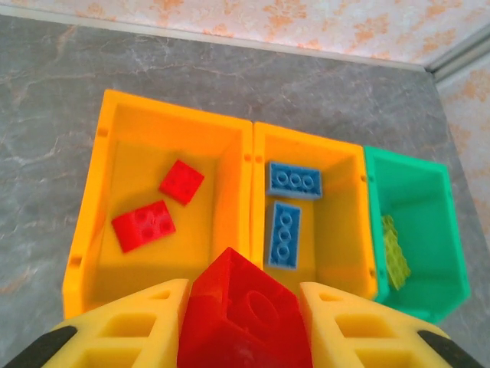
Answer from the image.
**Question:** Which way, leftward or rightward in the camera's view, must the small red lego at (182, 180) be slid to knock into the small yellow-green lego at (399, 271)?
**Answer:** rightward

**Question:** The small yellow-green lego at (399, 271) should sit in the middle of the final image. Adding canvas is not allowed, only trimming: which side, right or left?
**Answer:** left

**Question:** Quick one: tapping the small red lego at (182, 180) to move it farther from the blue brick at (288, 180). right or left side, as seen in the image?
**Answer:** right

